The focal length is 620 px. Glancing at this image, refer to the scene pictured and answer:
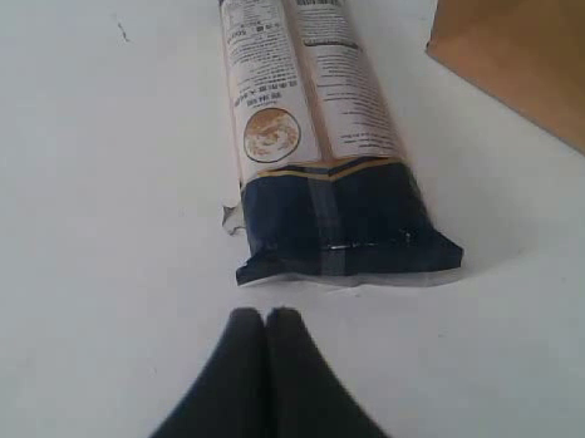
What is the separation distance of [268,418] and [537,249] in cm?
24.3

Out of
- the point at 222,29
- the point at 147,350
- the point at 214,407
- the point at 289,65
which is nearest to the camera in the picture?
the point at 214,407

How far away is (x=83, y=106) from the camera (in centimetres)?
38.8

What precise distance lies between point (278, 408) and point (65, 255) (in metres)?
0.246

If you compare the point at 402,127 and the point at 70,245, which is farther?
the point at 402,127

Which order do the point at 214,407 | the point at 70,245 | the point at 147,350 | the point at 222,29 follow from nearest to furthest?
the point at 214,407 → the point at 147,350 → the point at 70,245 → the point at 222,29

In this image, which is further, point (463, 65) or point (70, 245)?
point (463, 65)

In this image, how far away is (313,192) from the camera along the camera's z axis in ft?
0.945

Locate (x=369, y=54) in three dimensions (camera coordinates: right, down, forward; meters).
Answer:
(0.052, -0.112, 0.420)

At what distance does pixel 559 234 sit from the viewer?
0.311m

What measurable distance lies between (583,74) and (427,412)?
20.2 cm

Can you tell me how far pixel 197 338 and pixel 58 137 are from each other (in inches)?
6.78

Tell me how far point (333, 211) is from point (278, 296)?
4.7 cm

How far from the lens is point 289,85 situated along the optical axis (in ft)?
1.139

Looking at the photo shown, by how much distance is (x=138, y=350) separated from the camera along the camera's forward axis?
0.878ft

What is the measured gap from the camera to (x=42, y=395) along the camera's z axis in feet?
0.833

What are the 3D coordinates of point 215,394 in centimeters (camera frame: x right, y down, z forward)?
(-1.1, 2.4, 8.6)

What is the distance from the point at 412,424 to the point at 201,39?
305mm

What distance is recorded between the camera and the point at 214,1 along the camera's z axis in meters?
0.473

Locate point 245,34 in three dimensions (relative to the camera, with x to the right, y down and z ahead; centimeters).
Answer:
(-3.0, -11.9, 39.4)

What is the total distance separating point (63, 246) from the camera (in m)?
0.308

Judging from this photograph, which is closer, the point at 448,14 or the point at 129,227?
the point at 129,227

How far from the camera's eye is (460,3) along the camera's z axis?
0.368 metres
